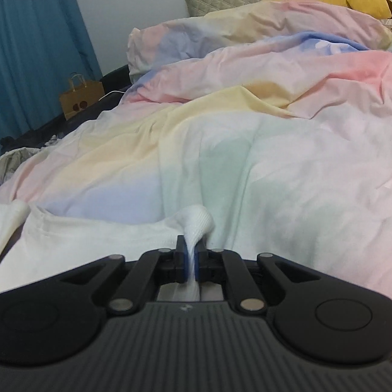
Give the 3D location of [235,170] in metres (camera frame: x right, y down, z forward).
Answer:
(0.033, -0.021, 0.184)

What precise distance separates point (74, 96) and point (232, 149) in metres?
1.36

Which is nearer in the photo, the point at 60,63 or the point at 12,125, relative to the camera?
the point at 12,125

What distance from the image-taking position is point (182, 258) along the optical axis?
9.8cm

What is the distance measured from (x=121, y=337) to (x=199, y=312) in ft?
0.07

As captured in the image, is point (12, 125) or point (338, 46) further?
point (12, 125)

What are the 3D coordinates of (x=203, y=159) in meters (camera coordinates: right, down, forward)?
(0.007, -0.035, 0.215)

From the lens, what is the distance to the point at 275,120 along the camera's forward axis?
0.24m

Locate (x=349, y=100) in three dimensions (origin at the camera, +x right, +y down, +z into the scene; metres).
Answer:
(0.215, -0.130, 0.237)

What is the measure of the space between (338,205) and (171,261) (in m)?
0.11

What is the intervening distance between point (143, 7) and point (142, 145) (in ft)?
4.31

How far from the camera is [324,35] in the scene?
0.30 m

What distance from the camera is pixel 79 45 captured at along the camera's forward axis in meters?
1.29

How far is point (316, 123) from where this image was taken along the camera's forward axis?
9.49 inches

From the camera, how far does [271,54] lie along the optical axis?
0.34 meters

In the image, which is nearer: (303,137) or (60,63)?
(303,137)

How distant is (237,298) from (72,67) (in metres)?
1.86

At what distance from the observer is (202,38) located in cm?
52.2

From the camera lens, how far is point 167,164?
244 millimetres

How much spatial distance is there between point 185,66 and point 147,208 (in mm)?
408

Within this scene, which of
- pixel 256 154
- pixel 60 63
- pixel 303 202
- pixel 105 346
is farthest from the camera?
pixel 60 63

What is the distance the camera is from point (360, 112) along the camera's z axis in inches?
8.92

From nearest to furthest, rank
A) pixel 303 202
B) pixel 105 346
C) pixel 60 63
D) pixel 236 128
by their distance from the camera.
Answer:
pixel 105 346, pixel 303 202, pixel 236 128, pixel 60 63
